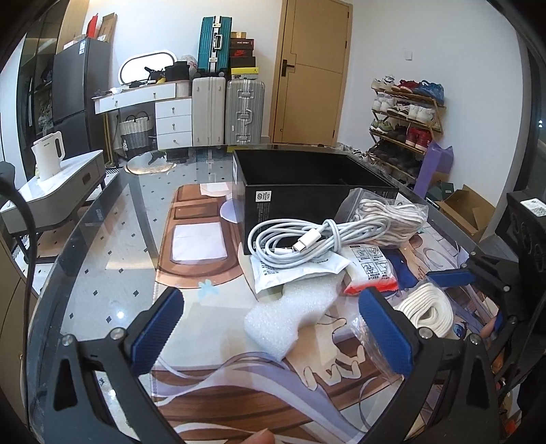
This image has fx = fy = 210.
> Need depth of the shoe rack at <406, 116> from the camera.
47.2in
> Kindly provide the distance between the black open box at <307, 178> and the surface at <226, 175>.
6.3in
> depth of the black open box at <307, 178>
11.7in
